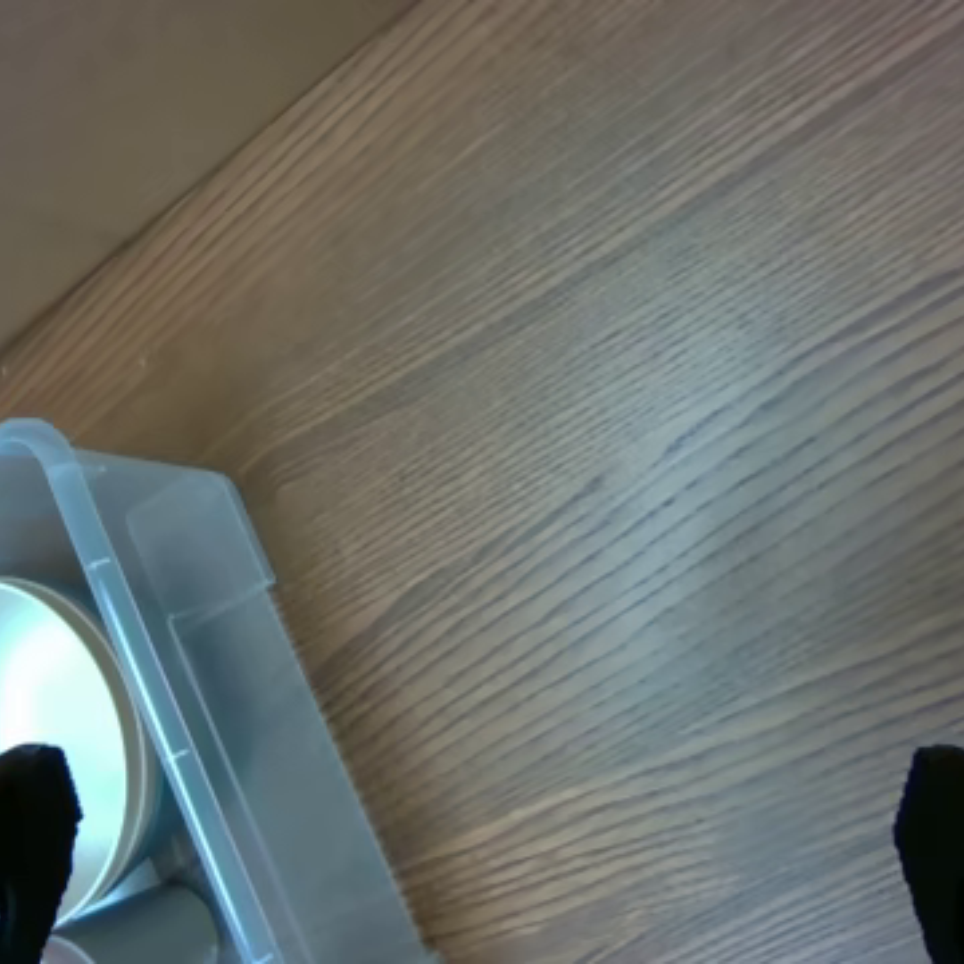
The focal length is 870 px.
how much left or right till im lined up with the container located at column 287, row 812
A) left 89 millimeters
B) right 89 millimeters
A
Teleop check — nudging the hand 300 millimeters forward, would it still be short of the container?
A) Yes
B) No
B
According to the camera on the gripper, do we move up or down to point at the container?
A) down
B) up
A
